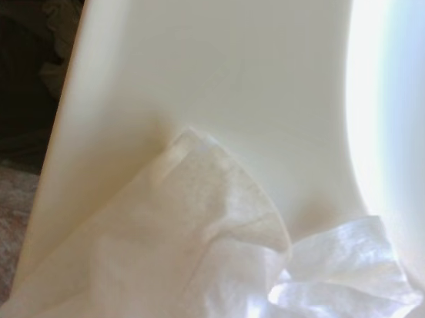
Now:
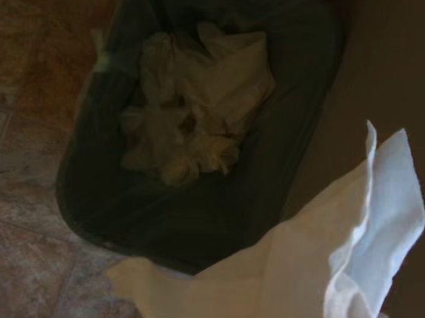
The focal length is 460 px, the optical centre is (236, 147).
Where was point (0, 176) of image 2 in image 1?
out of view
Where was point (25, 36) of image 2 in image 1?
out of view
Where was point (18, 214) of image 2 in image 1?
out of view
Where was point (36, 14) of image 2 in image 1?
out of view
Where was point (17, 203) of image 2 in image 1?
out of view
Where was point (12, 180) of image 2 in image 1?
out of view
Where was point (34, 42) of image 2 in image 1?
out of view
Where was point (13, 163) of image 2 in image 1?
out of view
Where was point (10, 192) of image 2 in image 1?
out of view
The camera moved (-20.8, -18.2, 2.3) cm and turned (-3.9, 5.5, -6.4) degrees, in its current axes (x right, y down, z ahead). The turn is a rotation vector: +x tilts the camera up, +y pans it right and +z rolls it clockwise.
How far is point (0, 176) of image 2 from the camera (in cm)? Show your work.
Same point in image 1: out of view, so can't triangulate
Depth ≈ 91.0 cm
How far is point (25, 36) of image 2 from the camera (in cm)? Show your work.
Same point in image 1: out of view, so can't triangulate
Depth ≈ 88.1 cm
